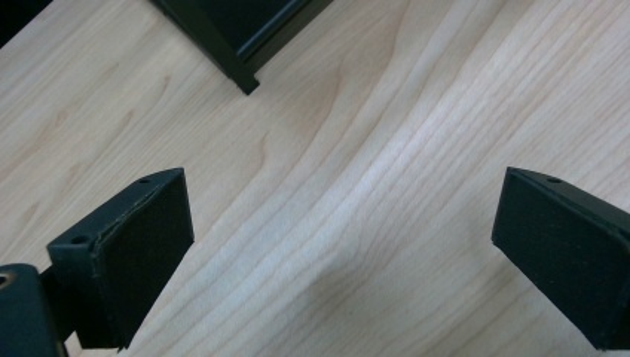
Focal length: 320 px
which farther the spot at <505, 155> or the spot at <452, 60>:
spot at <452, 60>
farther target (the spot at <501, 168>, the spot at <419, 27>):
spot at <419, 27>
the spot at <479, 95> camera range (centimeters):
12.1
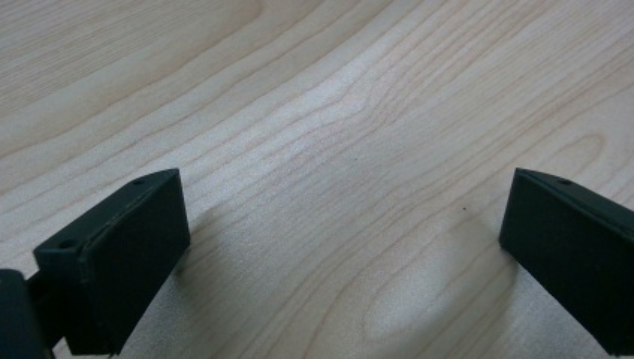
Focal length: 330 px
farther target (the spot at <519, 180>, the spot at <108, 84>):
spot at <108, 84>
the spot at <302, 32> camera range (centimeters):
12.2
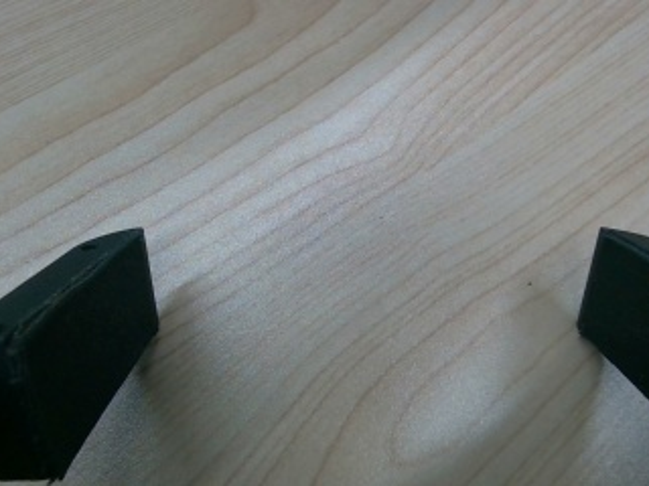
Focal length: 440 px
farther target (the spot at <161, 31>, the spot at <240, 436>):
spot at <161, 31>
the spot at <96, 264> camera range (centimeters):
6.6
